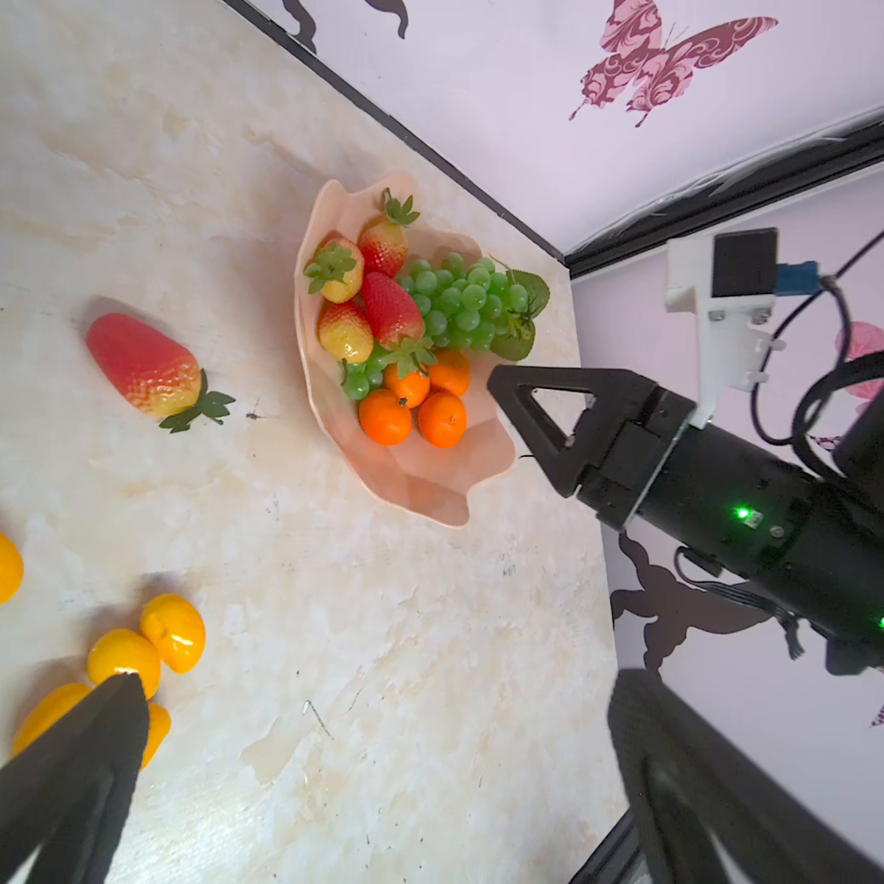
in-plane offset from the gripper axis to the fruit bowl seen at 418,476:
3.8 centimeters right / 12.2 centimeters down
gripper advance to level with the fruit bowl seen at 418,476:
26.8 centimeters
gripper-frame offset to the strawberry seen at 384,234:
1.0 centimeters right / 4.0 centimeters up / 32.4 centimeters forward
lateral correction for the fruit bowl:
Right
